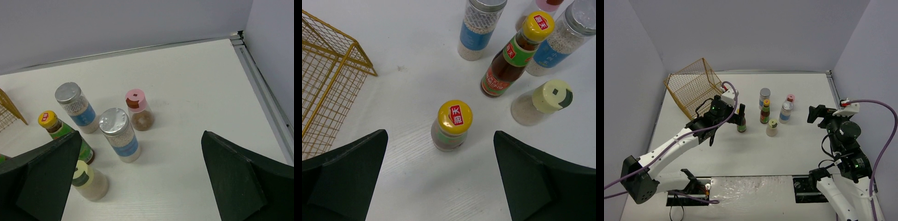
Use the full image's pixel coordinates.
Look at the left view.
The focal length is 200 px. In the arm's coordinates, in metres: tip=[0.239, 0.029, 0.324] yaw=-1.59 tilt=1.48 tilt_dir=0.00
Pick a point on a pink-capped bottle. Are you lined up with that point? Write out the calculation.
Pink-capped bottle: pixel (140, 109)
Spot straight below the gripper: (169, 209)
Error right in the image ≈ -0.046 m
Error up in the image ≈ 0.198 m
Image right, in the arm's axes = (cos(yaw), sin(yaw)) = (cos(-1.59), sin(-1.59)) = (-0.019, -1.000)
Image up, in the arm's axes = (-sin(yaw), cos(yaw)) = (1.000, -0.019)
Move = error right × image right + error up × image up = -0.046 × (-0.019, -1.000) + 0.198 × (1.000, -0.019) = (0.199, 0.042) m
Goal = tip + move = (0.239, 0.029) + (0.199, 0.042) = (0.438, 0.071) m
Length of the move = √(0.199² + 0.042²) = 0.203 m
Lined up (within 0.02 m)? 0.203 ≥ 0.02, so no
